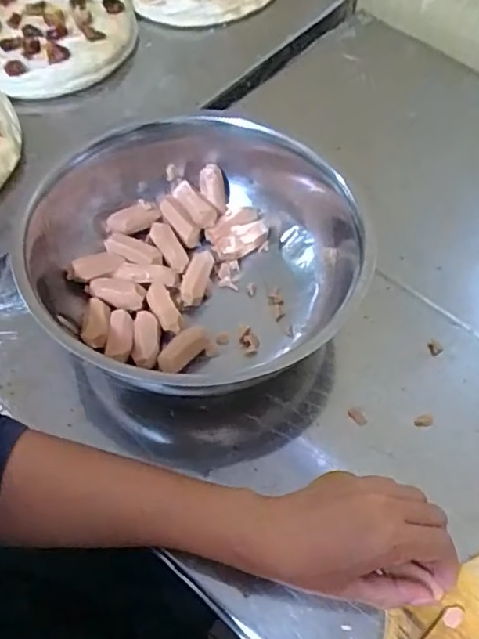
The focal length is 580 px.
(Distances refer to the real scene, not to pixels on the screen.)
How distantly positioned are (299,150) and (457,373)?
0.728ft

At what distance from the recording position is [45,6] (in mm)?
690

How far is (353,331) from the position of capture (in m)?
0.495

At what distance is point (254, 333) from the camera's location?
48.2 centimetres

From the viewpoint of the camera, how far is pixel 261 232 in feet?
1.733

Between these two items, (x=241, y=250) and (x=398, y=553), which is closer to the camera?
(x=398, y=553)

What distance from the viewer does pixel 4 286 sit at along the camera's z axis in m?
0.506

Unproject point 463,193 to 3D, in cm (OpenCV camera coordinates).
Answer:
(24.3, -12.8, 67.1)

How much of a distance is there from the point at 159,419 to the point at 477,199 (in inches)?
16.96

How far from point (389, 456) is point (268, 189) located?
0.828ft

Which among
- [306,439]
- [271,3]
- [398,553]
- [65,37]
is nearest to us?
[398,553]

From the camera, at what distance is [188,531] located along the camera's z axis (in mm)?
328

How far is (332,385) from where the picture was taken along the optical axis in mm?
475

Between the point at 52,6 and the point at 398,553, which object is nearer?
the point at 398,553

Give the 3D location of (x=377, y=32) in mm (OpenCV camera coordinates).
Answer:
(152, -307, 717)

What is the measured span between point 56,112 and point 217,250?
261 mm

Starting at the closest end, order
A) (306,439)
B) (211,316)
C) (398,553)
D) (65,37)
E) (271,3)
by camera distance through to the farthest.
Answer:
(398,553)
(306,439)
(211,316)
(65,37)
(271,3)

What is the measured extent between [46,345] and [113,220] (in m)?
0.123

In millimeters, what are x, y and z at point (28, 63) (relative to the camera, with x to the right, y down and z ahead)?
(-212, -247, 632)

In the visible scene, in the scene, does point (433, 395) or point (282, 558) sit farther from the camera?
point (433, 395)

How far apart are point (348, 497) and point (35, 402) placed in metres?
0.261

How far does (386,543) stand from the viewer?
1.011 ft

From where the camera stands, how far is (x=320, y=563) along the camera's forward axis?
31.2 cm
